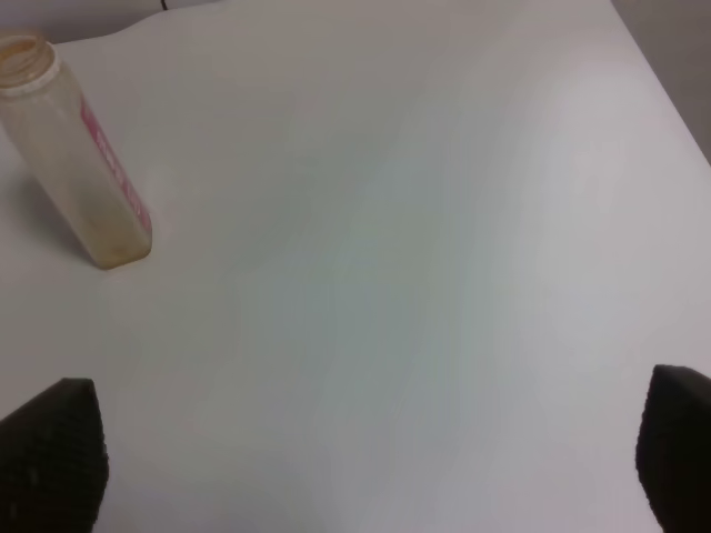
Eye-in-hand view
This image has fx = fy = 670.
**Any idea how far the surface at (669, 468) is from the surface at (56, 489)?**
~3.8 in

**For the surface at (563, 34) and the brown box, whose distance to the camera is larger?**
I can't spot any brown box.

**If I'm looking through this camera, how far away is the surface at (473, 113)?**
~20.0 in

**Give a pixel on the bottle, and its distance along the optical axis in inches.**
(78, 156), 14.2 in

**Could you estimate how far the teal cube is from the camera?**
I don't see the teal cube anywhere in the frame.

